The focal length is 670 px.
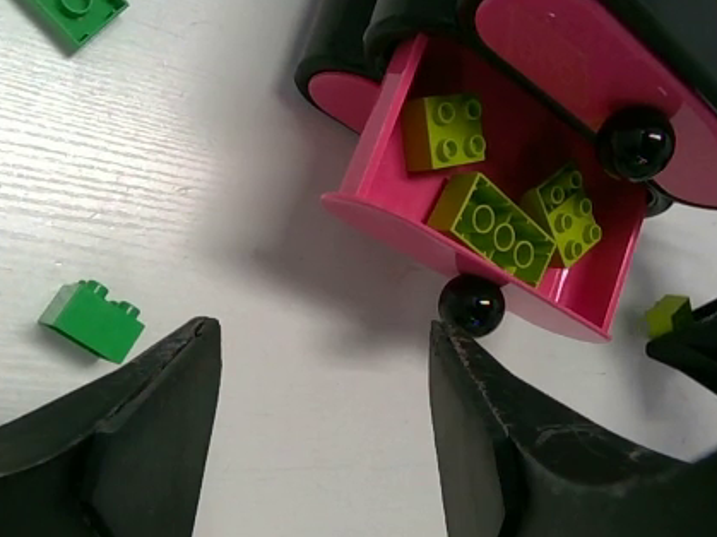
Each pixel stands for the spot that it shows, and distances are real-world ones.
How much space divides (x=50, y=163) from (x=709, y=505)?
296mm

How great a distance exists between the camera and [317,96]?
0.35 meters

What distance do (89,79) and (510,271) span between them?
21.2 cm

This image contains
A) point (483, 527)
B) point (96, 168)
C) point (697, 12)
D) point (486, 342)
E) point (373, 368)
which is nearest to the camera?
point (483, 527)

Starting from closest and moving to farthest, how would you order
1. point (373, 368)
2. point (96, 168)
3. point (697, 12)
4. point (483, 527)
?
point (483, 527) → point (697, 12) → point (96, 168) → point (373, 368)

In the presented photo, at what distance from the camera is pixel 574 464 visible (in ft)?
0.23

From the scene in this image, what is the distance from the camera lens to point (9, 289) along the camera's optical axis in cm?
27.6

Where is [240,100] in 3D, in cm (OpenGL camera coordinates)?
(-6.0, 8.6, -33.9)

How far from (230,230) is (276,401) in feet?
0.30

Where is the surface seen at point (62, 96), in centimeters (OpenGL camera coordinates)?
(-13.0, 7.5, -28.9)

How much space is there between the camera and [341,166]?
1.228 feet

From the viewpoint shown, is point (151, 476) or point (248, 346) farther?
point (248, 346)

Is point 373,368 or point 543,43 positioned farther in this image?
point 373,368

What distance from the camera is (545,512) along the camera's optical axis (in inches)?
2.41

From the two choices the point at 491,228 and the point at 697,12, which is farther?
the point at 491,228

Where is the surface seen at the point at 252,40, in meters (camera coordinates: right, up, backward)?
(-0.055, 0.118, -0.344)

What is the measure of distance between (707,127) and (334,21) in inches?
6.72

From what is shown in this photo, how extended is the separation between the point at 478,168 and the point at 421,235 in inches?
2.73

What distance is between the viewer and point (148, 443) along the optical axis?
0.315 ft

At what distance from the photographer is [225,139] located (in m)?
0.33

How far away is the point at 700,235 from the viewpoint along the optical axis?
1.956 feet

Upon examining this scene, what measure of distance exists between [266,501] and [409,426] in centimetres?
9.9

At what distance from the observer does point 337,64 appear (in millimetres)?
313
